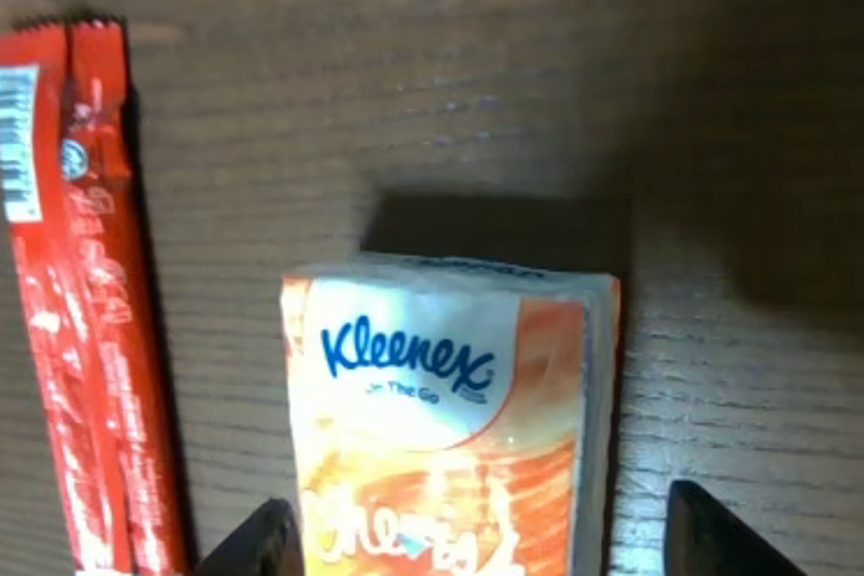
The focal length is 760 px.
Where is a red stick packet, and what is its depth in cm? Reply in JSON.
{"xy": [56, 63], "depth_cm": 15.1}
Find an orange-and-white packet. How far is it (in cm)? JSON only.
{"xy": [449, 351], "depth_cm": 10.9}
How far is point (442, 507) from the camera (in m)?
0.114
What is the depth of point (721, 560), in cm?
7.3
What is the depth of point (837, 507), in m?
0.126
